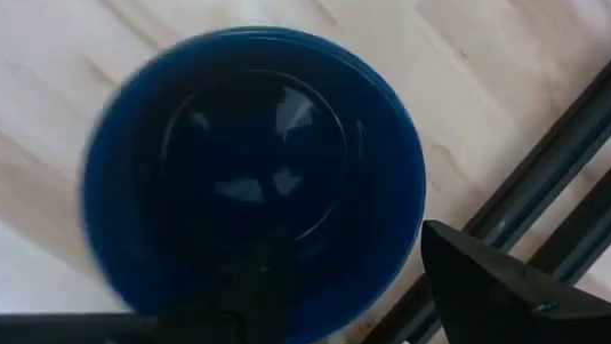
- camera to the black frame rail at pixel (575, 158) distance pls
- Around 20.5 centimeters
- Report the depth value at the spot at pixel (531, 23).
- Around 20.5 centimeters
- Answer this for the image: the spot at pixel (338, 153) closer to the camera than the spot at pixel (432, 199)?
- Yep
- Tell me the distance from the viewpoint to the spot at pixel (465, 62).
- Around 20.3 centimeters
